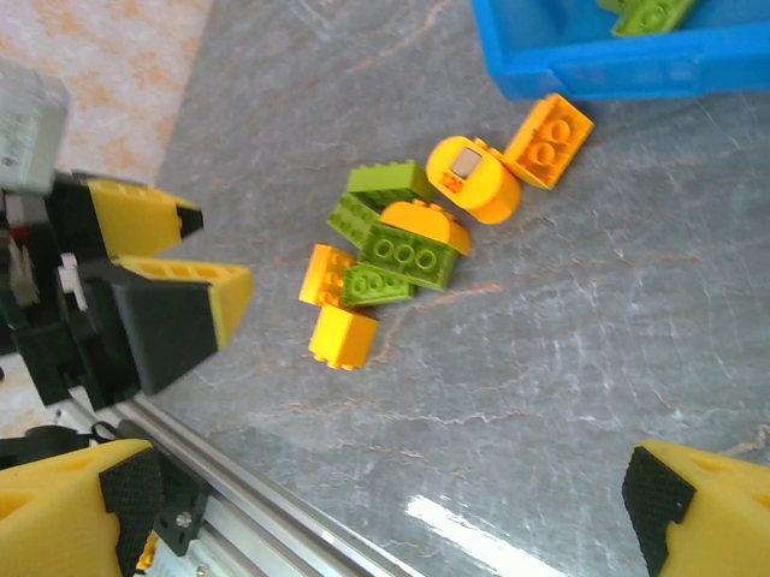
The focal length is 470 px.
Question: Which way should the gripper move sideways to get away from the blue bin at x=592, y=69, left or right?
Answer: left

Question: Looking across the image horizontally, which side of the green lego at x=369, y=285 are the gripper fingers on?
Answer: right

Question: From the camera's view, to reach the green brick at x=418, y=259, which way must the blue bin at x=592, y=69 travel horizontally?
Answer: left

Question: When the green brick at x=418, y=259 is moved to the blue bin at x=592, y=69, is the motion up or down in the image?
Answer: up

